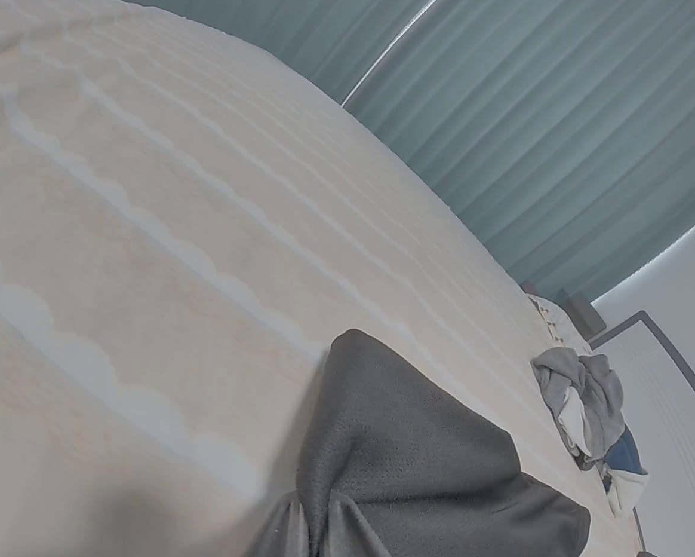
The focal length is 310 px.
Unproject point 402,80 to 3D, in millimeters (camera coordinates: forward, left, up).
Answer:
(1350, -267, 921)

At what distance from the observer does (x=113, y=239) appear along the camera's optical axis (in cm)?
11.7

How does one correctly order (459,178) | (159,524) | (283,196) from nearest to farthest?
(159,524), (283,196), (459,178)

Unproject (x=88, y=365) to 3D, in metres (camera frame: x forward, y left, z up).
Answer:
(0.077, 0.084, -0.025)

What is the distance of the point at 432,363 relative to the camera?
241 millimetres

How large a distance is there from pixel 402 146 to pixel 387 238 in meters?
1.28

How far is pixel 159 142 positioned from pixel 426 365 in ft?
0.83

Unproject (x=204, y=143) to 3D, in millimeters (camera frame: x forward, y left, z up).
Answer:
(229, 111, 113)

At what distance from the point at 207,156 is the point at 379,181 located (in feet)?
1.29

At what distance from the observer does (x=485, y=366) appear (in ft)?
1.10

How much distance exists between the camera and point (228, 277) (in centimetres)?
15.0

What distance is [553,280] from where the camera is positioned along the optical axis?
164.0 cm

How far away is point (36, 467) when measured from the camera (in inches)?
1.86

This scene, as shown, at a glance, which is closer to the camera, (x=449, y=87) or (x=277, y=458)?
(x=277, y=458)

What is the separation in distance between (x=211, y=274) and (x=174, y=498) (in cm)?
10.2

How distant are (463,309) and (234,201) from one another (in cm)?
32.5

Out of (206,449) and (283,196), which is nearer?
(206,449)

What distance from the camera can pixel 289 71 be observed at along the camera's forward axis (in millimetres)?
1000

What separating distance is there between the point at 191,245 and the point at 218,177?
0.08 meters

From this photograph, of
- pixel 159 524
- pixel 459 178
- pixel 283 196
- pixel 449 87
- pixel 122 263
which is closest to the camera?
pixel 159 524

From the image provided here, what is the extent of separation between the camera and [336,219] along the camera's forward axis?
29.9 cm

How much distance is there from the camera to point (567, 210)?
1437 mm
